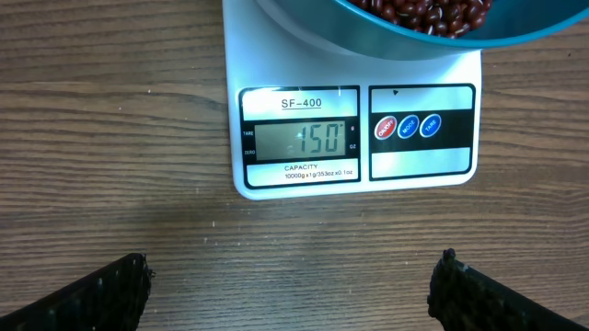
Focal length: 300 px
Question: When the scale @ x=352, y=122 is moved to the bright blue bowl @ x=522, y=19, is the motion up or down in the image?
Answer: up

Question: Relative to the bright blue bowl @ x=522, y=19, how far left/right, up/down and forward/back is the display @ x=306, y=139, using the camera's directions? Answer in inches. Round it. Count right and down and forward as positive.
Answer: -3, 2, 2

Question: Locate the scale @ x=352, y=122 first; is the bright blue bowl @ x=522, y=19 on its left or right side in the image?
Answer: right

